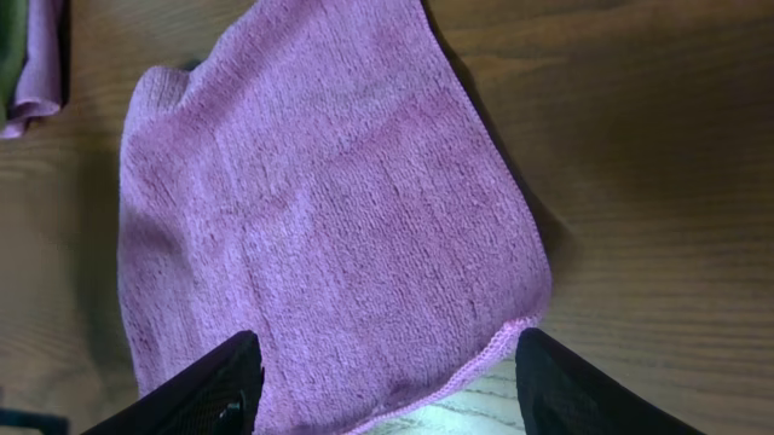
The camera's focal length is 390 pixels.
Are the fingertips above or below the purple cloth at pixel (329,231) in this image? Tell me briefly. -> The fingertips appear below the purple cloth at pixel (329,231) in the image.
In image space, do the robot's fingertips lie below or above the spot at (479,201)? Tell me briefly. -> In the frame, the robot's fingertips are below the spot at (479,201).
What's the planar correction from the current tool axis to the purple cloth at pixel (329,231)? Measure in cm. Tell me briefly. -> It's 3.2 cm to the left and 3.3 cm down.
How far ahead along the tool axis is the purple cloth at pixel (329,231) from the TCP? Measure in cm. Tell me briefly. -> 13.4 cm.
